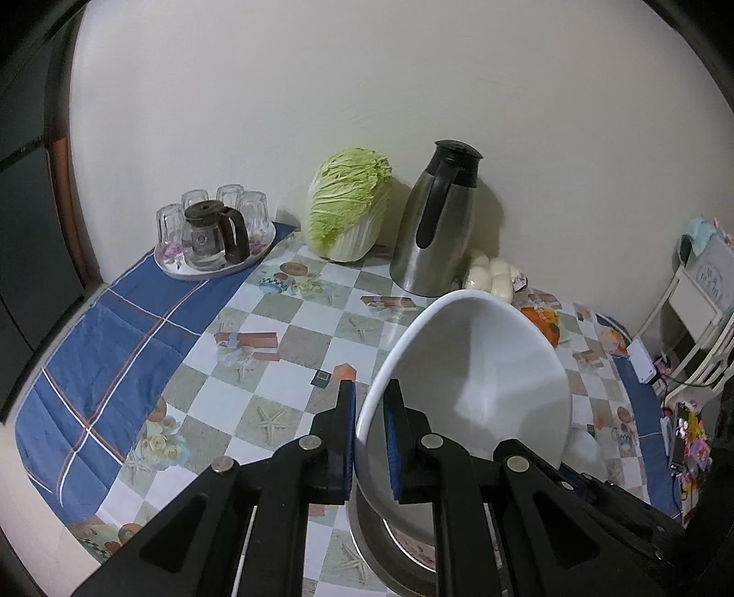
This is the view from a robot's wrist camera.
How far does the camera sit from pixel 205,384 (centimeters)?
It's roughly 30.9 cm from the lens.
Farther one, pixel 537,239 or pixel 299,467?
I think pixel 537,239.
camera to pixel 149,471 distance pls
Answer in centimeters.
It's about 20.8 cm away.
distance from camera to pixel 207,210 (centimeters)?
That's 41.8 cm.
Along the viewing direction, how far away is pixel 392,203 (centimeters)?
Somewhere near 56.0 cm.
